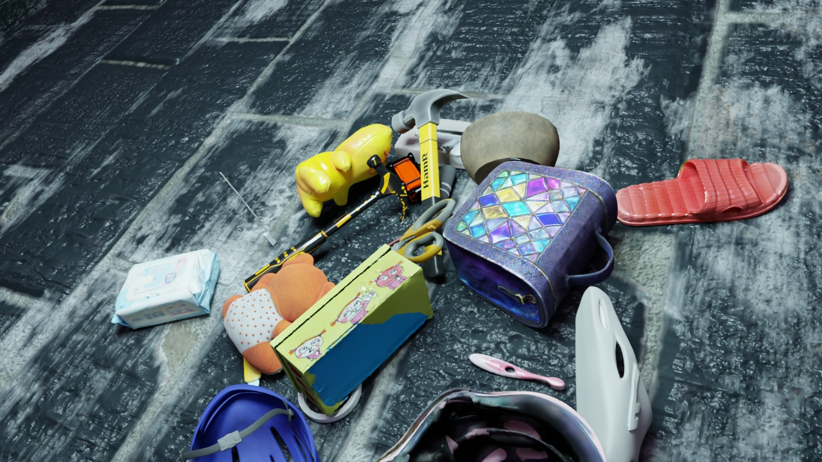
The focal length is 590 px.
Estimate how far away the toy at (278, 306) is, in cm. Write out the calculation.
Endpoints: (236, 348), (333, 283)
Physical size ~ 18.2 cm
Size in the image = sqrt((333 - 236)**2 + (348 - 283)**2) = 117 px
Distance from the camera = focal length * physical size / size in the image = 590 * 18.2 / 117 = 91.8 cm
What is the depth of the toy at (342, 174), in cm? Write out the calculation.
Endpoints: (298, 193), (392, 139)
Physical size ~ 19.5 cm
Size in the image = sqrt((392 - 298)**2 + (193 - 139)**2) = 108 px
Distance from the camera = focal length * physical size / size in the image = 590 * 19.5 / 108 = 106.5 cm
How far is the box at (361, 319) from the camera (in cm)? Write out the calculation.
Endpoints: (293, 385), (422, 272)
Physical size ~ 23.9 cm
Size in the image = sqrt((422 - 293)**2 + (385 - 272)**2) = 171 px
Distance from the camera = focal length * physical size / size in the image = 590 * 23.9 / 171 = 82.5 cm
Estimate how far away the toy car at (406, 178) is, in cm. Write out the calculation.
Endpoints: (395, 160), (420, 201)
Physical size ~ 8.6 cm
Size in the image = sqrt((420 - 395)**2 + (201 - 160)**2) = 48 px
Distance from the camera = focal length * physical size / size in the image = 590 * 8.6 / 48 = 105.7 cm
